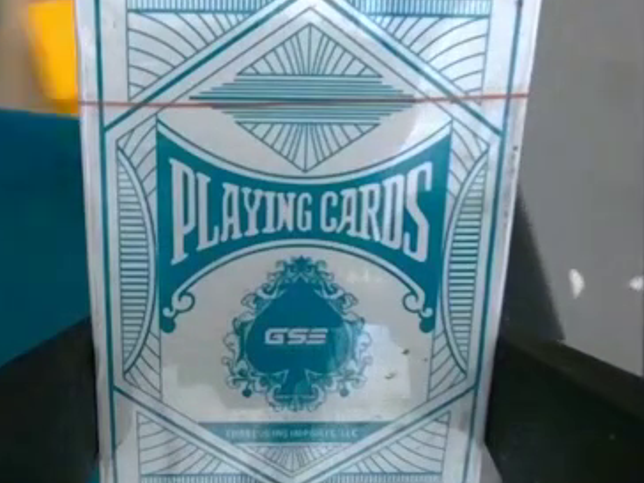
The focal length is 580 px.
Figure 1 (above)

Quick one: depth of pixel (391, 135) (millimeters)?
87
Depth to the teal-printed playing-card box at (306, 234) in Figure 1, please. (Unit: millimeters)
88
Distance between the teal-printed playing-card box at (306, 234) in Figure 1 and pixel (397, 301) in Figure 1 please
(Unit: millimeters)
18
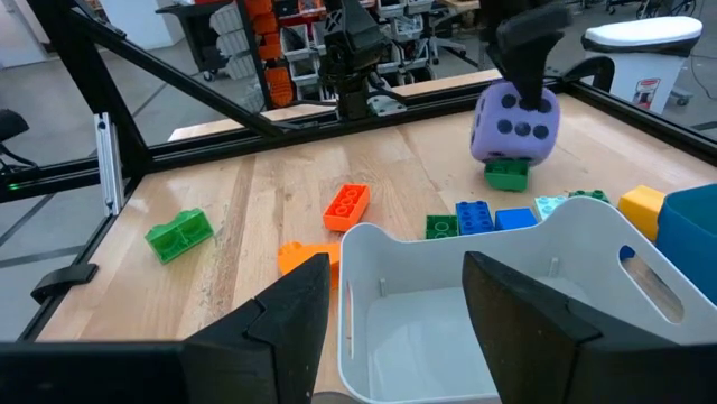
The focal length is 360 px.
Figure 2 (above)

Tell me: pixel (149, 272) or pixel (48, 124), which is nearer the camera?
pixel (149, 272)
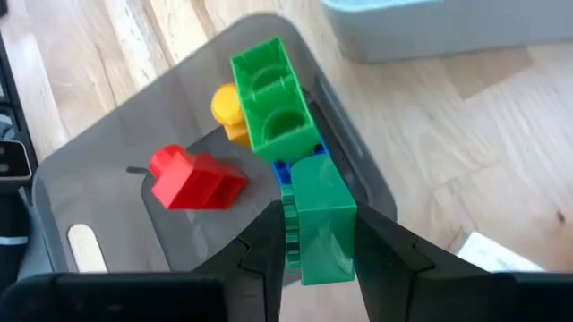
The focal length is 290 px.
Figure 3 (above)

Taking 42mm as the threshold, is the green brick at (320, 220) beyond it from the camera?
yep
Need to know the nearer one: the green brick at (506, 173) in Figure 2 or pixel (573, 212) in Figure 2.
pixel (573, 212) in Figure 2
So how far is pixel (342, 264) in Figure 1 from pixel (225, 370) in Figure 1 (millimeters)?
25
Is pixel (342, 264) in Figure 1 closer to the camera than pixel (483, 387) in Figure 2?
yep
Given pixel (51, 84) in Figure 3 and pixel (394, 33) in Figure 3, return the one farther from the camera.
pixel (51, 84) in Figure 3
